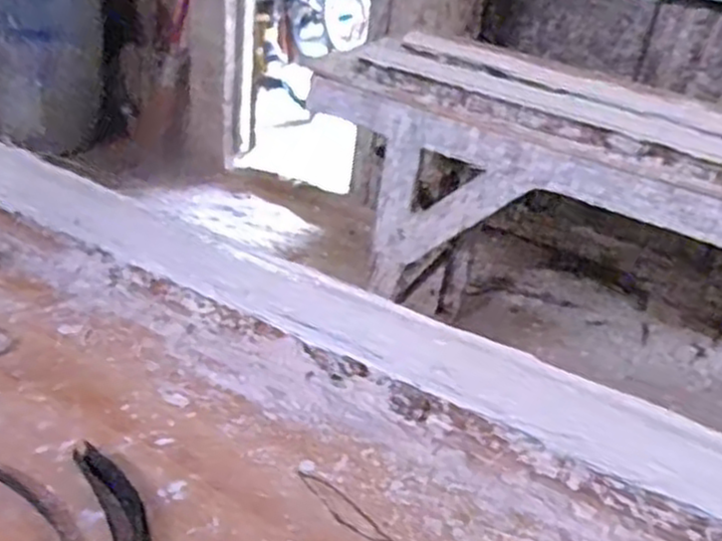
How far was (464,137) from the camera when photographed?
60.29 inches

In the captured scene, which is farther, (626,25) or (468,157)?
(626,25)

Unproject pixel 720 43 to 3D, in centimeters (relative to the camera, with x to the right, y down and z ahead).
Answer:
(96.1, -59.8, 223.1)

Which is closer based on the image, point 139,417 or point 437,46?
point 139,417

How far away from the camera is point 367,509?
1.957ft

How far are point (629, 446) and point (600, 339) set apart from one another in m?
1.87

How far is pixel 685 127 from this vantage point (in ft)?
4.60

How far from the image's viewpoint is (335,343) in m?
0.71

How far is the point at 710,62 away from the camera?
225.1 cm

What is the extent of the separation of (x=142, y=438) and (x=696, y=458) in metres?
0.47

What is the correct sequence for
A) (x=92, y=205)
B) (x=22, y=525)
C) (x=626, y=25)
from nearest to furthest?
(x=22, y=525) → (x=92, y=205) → (x=626, y=25)

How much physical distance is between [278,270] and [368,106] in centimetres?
86.7

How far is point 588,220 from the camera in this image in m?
2.53

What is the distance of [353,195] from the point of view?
112.50 inches

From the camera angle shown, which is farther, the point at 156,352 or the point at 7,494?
the point at 156,352

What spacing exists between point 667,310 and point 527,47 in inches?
36.70

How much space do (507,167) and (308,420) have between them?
959 millimetres

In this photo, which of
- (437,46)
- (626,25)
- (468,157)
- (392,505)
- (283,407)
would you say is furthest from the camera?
(626,25)

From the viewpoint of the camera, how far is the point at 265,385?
70.8cm

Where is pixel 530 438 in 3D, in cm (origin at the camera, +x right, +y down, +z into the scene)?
(14.2, 14.4, 64.0)

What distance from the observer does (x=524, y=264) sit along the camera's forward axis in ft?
8.41

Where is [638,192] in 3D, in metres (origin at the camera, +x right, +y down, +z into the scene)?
(0.489, -0.130, 1.421)

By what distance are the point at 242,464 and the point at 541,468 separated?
258 millimetres
